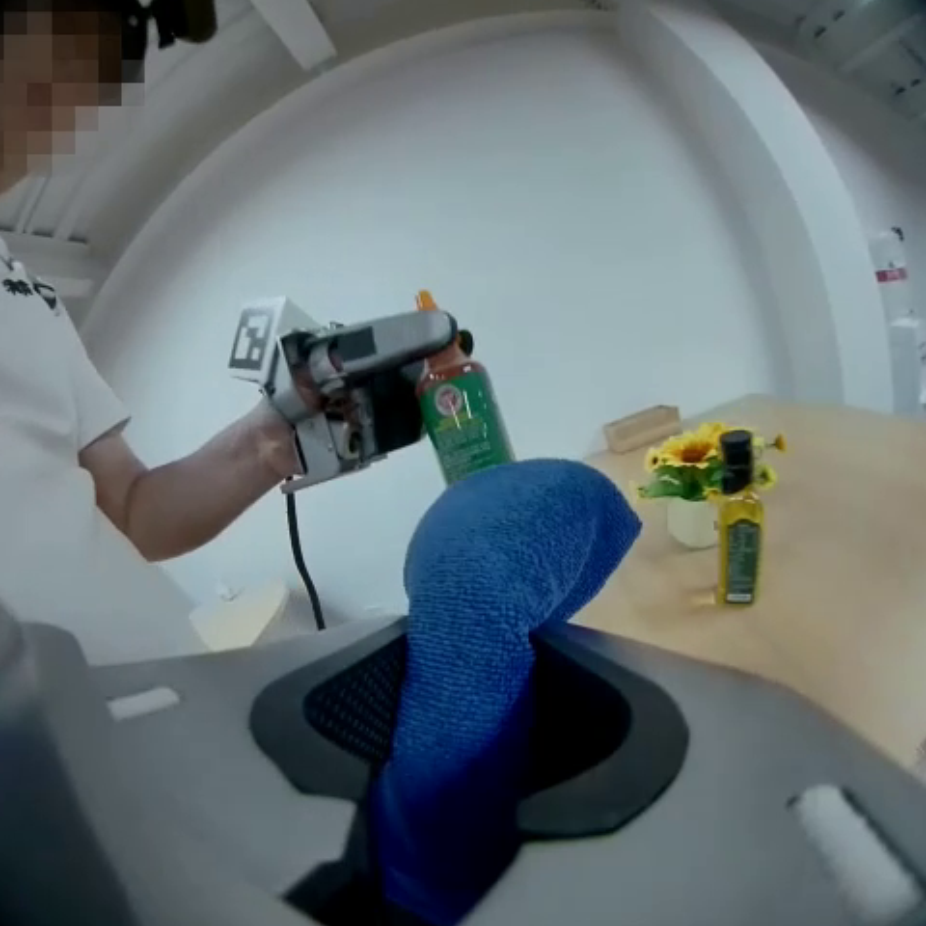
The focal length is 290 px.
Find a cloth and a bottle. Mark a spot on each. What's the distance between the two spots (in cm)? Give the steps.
Cloth: at (519, 543), depth: about 9.5 cm
Bottle: at (456, 396), depth: about 18.5 cm
Difference in the image plane: about 7.8 cm
Depth difference = 18.5 - 9.5 = 9.0 cm
Total distance = sqrt(difference in the image plane^2 + depth difference^2) = sqrt(7.8^2 + 9.0^2) = 11.9 cm
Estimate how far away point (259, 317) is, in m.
0.19
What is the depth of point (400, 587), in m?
1.15
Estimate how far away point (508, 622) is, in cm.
8.3
